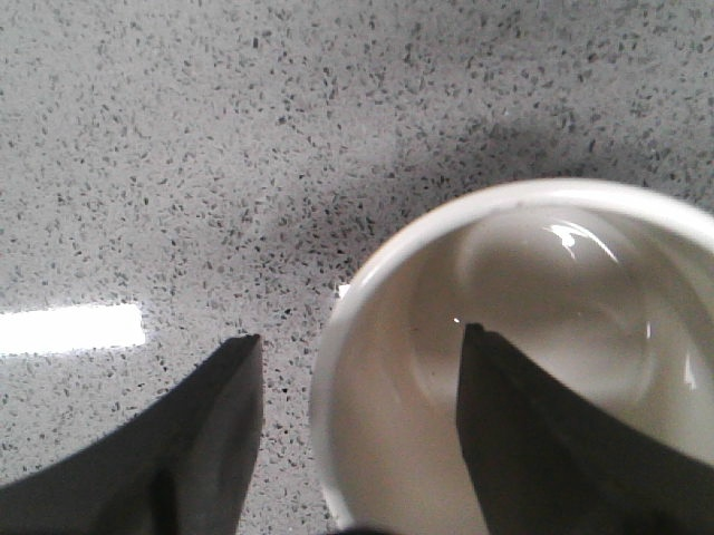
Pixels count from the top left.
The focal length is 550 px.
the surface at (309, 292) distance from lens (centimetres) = 20.2
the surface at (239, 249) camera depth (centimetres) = 20.6
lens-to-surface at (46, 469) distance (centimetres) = 6.9
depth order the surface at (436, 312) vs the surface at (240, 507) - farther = surface at (436, 312)
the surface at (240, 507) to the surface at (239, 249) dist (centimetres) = 11.5
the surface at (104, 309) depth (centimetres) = 22.3
